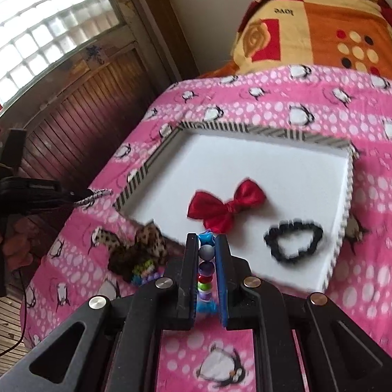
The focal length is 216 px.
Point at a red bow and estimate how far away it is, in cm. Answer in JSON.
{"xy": [226, 205], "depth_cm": 28.8}
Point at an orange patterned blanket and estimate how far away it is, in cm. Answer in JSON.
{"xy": [321, 36], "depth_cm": 39.2}
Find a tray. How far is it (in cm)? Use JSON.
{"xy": [235, 161], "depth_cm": 36.2}
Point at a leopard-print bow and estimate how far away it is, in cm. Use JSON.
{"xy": [149, 241], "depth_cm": 27.2}
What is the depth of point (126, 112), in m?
0.68
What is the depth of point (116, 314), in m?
0.06
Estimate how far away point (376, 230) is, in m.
0.21
